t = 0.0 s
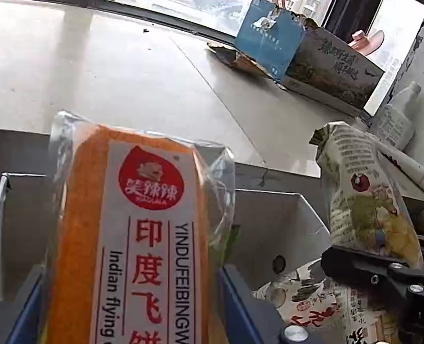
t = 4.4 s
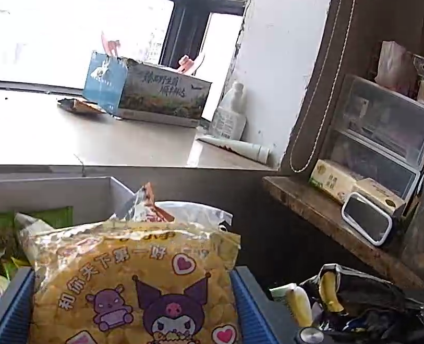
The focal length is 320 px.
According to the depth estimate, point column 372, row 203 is 66 centimetres from the camera.
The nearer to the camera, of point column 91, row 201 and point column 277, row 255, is point column 91, row 201.
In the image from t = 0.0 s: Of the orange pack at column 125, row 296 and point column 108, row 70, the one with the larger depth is point column 108, row 70.
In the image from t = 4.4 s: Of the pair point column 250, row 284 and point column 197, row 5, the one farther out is point column 197, row 5.
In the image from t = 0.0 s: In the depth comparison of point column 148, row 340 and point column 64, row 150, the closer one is point column 148, row 340.
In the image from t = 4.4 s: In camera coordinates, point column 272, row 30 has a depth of 87 centimetres.
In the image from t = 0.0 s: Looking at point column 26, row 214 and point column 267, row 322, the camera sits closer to point column 267, row 322.
